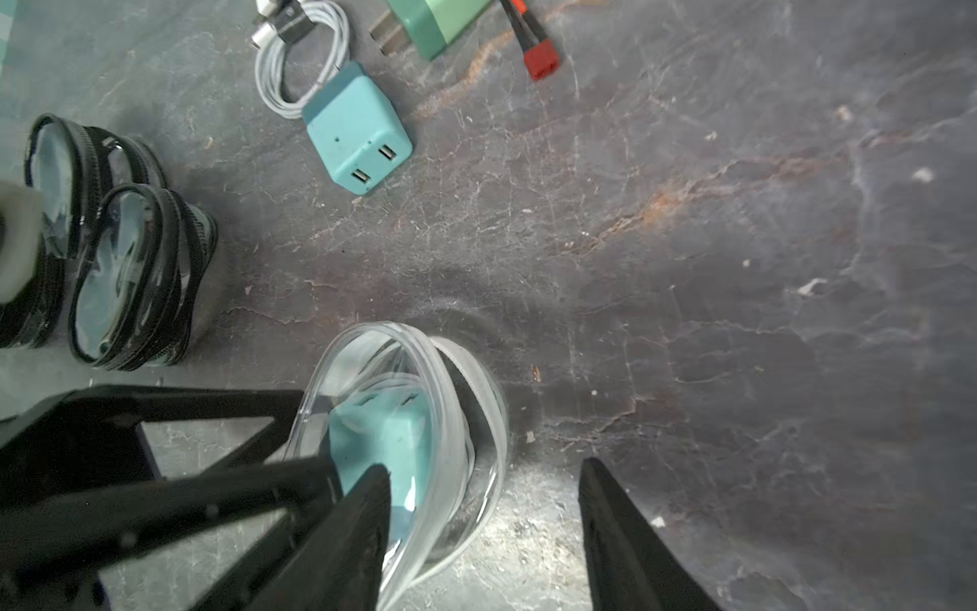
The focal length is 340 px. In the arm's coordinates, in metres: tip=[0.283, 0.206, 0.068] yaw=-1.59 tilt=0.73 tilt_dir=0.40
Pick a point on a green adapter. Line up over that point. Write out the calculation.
Green adapter: pixel (439, 20)
Going straight down, the gripper lands at: (526, 448)
Gap right in the image ~ -0.034 m
Gap up in the image ~ 0.186 m
Image right, in the arm's axes = (cos(yaw), sin(yaw)) = (cos(-1.59), sin(-1.59)) = (-0.019, -1.000)
Image up, in the arm's axes = (-sin(yaw), cos(yaw)) = (1.000, -0.019)
Move = gap right * image right + gap up * image up = -0.034 * (-0.019, -1.000) + 0.186 * (1.000, -0.019) = (0.187, 0.030) m
Goal = tip + move = (0.283, 0.206) + (0.187, 0.030) = (0.470, 0.236) m
Length of the move = sqrt(0.187**2 + 0.030**2) = 0.189 m
Lined up before the move (within 0.02 m)? 0.189 >= 0.02, so no
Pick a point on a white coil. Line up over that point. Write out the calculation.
White coil: pixel (297, 68)
Going straight down, the gripper lands at: (526, 448)
Gap right in the image ~ -0.143 m
Gap up in the image ~ 0.206 m
Image right, in the arm's axes = (cos(yaw), sin(yaw)) = (cos(-1.59), sin(-1.59)) = (-0.019, -1.000)
Image up, in the arm's axes = (-sin(yaw), cos(yaw)) = (1.000, -0.019)
Move = gap right * image right + gap up * image up = -0.143 * (-0.019, -1.000) + 0.206 * (1.000, -0.019) = (0.209, 0.139) m
Goal = tip + move = (0.283, 0.206) + (0.209, 0.139) = (0.492, 0.345) m
Length of the move = sqrt(0.209**2 + 0.139**2) = 0.251 m
Lined up before the move (within 0.02 m)? 0.251 >= 0.02, so no
